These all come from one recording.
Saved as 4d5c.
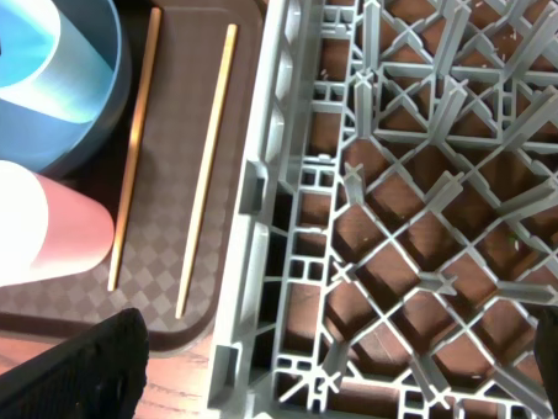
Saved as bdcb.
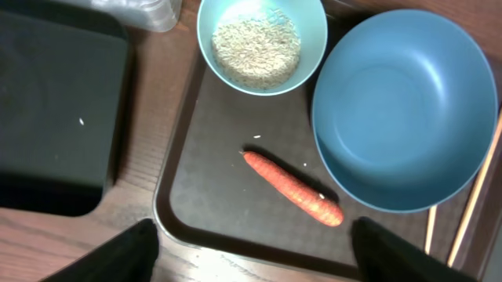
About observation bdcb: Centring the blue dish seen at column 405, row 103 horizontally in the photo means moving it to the left.
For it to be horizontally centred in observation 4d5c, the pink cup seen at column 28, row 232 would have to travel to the right.
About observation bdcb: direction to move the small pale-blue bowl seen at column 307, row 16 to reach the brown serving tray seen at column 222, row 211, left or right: left
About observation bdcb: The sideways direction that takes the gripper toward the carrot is right.
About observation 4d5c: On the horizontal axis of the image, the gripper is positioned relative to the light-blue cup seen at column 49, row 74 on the right.
